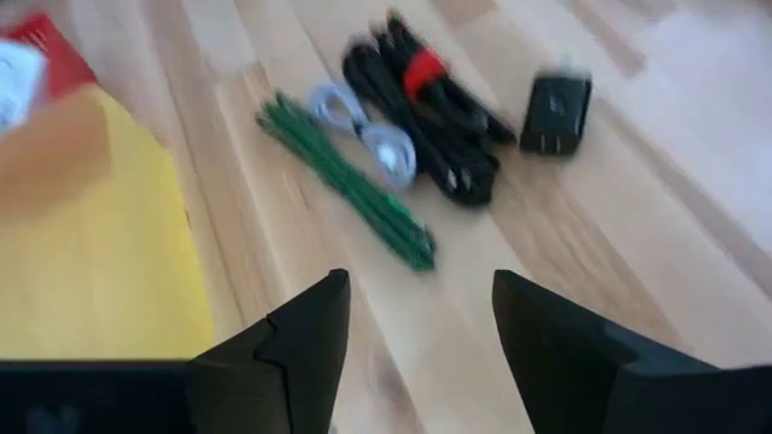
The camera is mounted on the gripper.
Compared with the jaws, the black plug adapter is off to the right.
The range from the camera to the black plug adapter is 209 millimeters.
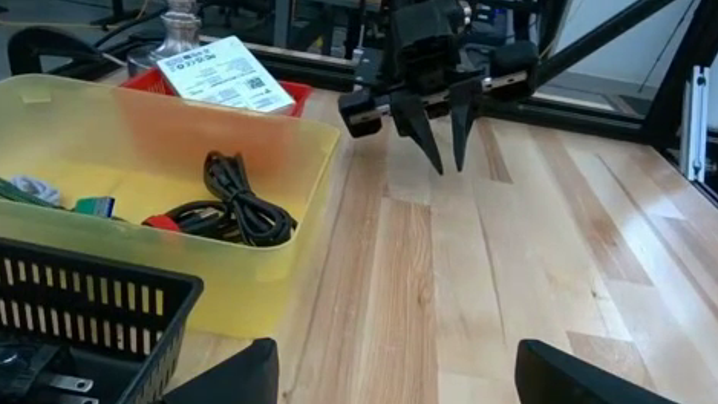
Compared with the jaws, the black basket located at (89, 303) is off to the left.
The range from the camera to the yellow tray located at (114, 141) is 408 millimeters.
